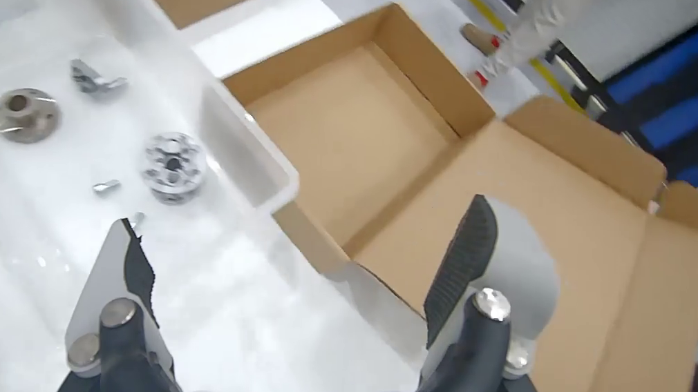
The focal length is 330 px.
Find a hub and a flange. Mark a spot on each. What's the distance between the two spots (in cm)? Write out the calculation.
Hub: at (175, 163), depth ≈ 31.8 cm
Flange: at (25, 116), depth ≈ 28.7 cm
Difference in the image plane ≈ 13.3 cm
Depth difference = 31.8 - 28.7 = 3.1 cm
Straight-line distance = √(difference in the image plane² + depth difference²) = √(13.3² + 3.1²) = 13.7 cm
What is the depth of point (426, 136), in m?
0.470
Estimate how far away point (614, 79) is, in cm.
169.7
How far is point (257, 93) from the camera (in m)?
0.395
